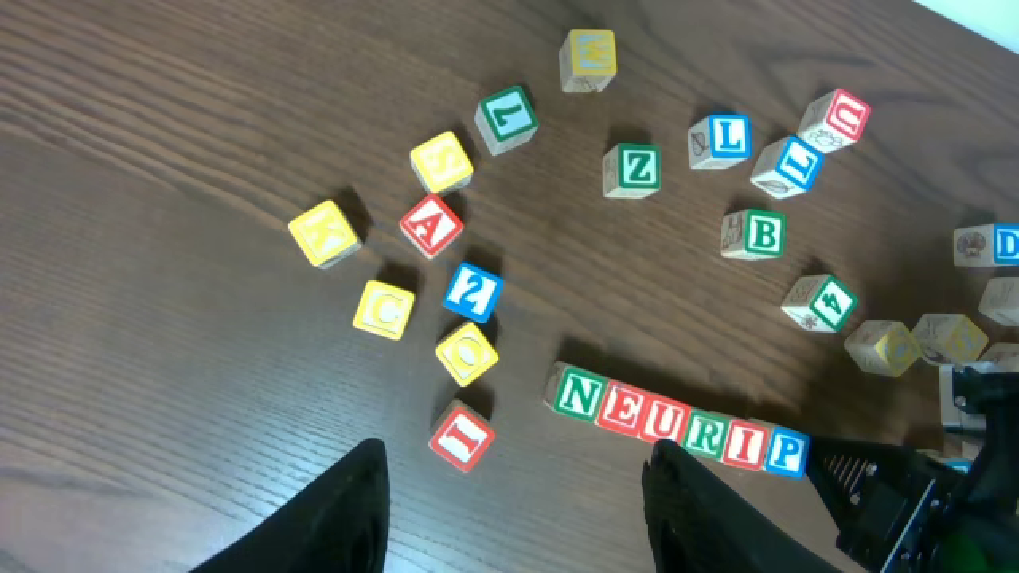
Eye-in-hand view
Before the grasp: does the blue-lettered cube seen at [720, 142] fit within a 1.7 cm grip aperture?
no
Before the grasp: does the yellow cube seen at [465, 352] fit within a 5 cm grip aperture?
yes
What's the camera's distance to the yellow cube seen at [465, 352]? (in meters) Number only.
0.318
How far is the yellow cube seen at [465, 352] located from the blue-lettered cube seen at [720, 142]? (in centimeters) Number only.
22.2
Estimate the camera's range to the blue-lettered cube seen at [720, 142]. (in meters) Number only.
0.350
